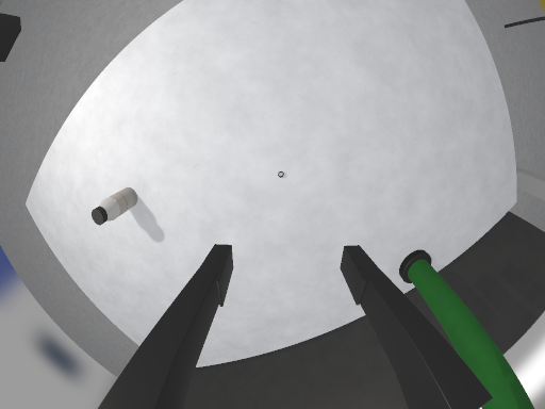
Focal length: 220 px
> Figure out whether the bottle lies left or right of the hand.
[A] right
[B] left
B
> Figure out whether the point at (297, 279) lies left or right of the hand.
[A] right
[B] left
A
> Figure out whether the point at (256, 162) lies left or right of the hand.
[A] right
[B] left
B
> Figure out whether the point at (344, 66) lies left or right of the hand.
[A] left
[B] right
B
> The bottle — how far ahead of the fingertips along the approach axis?
[A] 0.10 m
[B] 0.19 m
B
